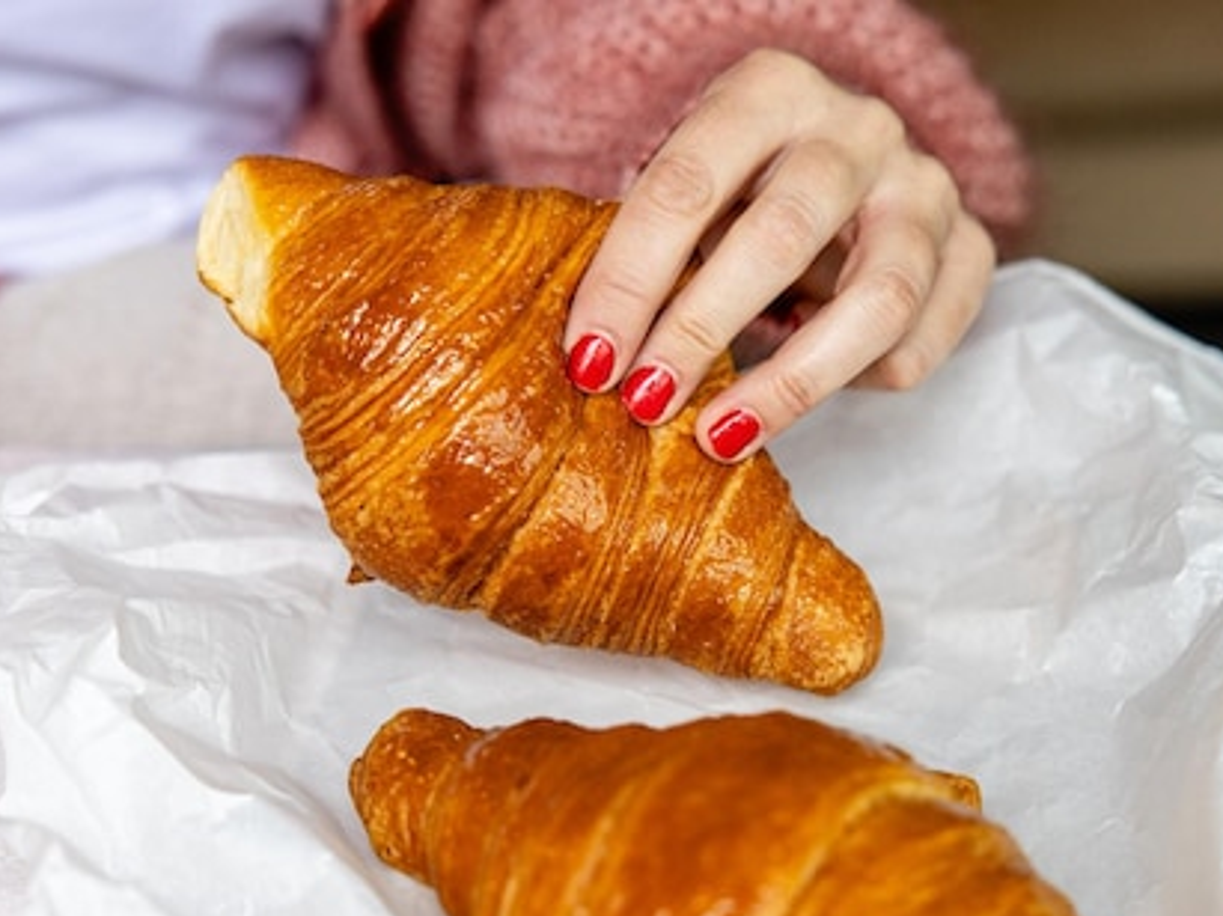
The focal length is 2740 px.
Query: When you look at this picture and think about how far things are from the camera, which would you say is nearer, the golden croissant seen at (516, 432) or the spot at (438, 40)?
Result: The golden croissant seen at (516, 432).
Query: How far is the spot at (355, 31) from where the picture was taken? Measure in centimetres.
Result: Approximately 68 cm.
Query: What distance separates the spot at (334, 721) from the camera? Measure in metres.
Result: Approximately 0.53 m.
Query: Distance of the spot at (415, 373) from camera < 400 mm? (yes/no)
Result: No.
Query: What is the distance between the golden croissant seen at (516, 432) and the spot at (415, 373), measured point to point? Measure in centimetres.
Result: Approximately 2 cm.
